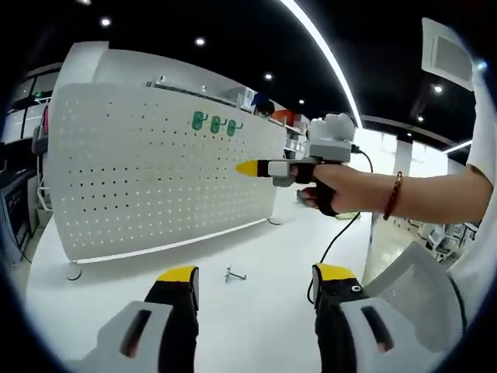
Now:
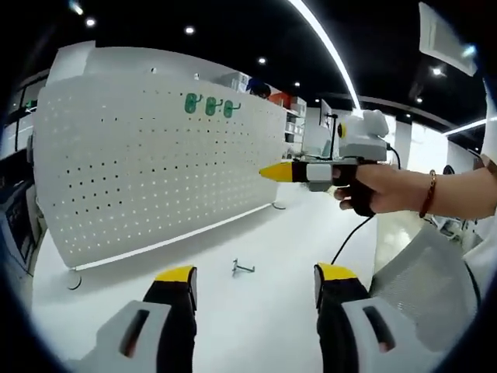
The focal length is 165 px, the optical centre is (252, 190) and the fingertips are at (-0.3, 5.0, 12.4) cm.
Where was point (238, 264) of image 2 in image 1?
[231, 271]
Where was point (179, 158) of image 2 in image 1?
[184, 171]
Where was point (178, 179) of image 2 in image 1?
[181, 190]
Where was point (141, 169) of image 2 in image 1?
[148, 177]
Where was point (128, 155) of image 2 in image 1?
[137, 163]
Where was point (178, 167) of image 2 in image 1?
[182, 178]
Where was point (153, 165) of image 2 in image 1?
[159, 174]
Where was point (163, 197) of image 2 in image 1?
[166, 205]
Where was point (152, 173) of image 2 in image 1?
[158, 182]
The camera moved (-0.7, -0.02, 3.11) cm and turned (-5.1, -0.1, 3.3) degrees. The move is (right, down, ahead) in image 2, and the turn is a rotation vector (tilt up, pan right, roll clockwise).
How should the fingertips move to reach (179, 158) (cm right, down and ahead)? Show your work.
In image 1: (184, 171)
Lens distortion: small
Without the rotation = (184, 171) rotated by (5.1, 0.1, -3.3) degrees = (182, 160)
Parallax in x = 182 - 179 = 3 px, too small to triangulate
Depth: about 31.4 cm
Right of the camera: about -15.2 cm
Down from the camera: about -6.5 cm
From the fingertips = (right, down, depth) - fingertips = (-15.2, -6.5, 31.4) - (-0.3, 5.0, 12.4) = (-14.9, -11.5, 19.0) cm
If I closed now, would that point be between the fingertips? no
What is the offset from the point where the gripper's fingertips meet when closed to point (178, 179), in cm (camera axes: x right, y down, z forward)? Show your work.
In image 1: (181, 190)
Lens distortion: small
Without the rotation = (181, 190) rotated by (5.1, 0.1, -3.3) degrees = (181, 179)
Parallax in x = 181 - 178 = 3 px, too small to triangulate
Depth: about 32.6 cm
Right of the camera: about -15.9 cm
Down from the camera: about -2.2 cm
From the fingertips = (right, down, depth) - fingertips = (-15.9, -2.2, 32.6) - (-0.3, 5.0, 12.4) = (-15.6, -7.2, 20.2) cm
If I closed now, would that point be between the fingertips? no
